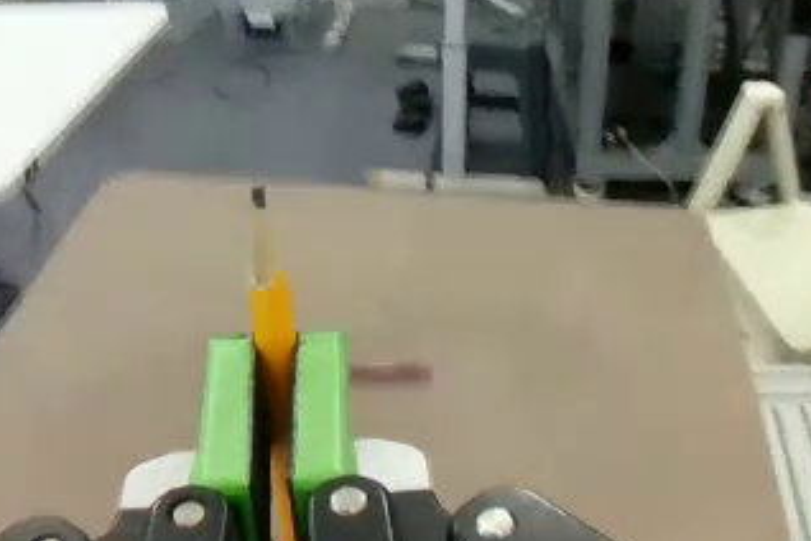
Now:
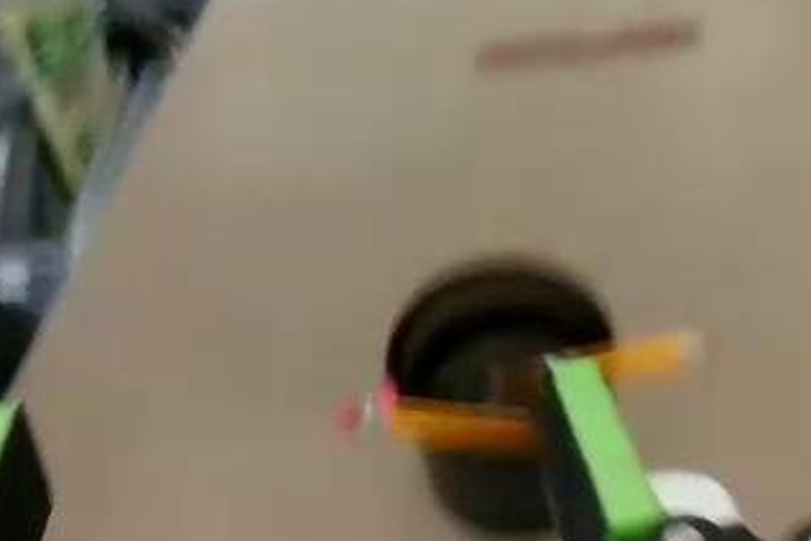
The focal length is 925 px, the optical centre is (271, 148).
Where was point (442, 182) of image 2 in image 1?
hidden
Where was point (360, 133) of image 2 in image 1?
[138, 420]
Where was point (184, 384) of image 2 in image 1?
out of view
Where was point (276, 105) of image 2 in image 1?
[70, 387]
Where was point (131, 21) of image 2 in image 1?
out of view
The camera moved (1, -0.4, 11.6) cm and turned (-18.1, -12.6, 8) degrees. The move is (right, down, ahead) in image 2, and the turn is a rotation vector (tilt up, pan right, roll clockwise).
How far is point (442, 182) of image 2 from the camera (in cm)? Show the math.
Same point in image 1: hidden, so can't triangulate
Estimated depth: about 50.5 cm
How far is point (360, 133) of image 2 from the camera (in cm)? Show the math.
Same point in image 1: (138, 420)
Lens distortion: too large to triangulate
Estimated depth: about 54.8 cm
